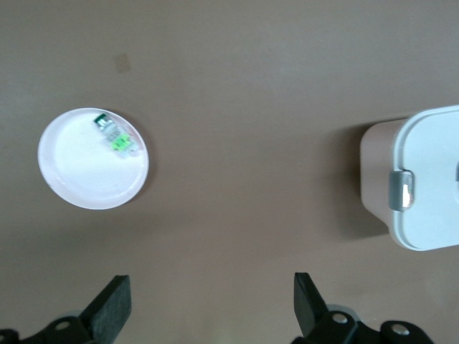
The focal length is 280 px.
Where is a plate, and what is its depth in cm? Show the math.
Pixel: (87, 173)
Edges: (38, 158), (148, 158)
Size in pixels = 148 - 38 = 110 px
Physical size ~ 18.7 cm
Distance from the camera = focal length * physical size / size in pixels = 280 * 18.7 / 110 = 47.6 cm
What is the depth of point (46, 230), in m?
0.529
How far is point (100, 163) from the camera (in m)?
0.512
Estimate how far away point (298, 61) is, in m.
0.519
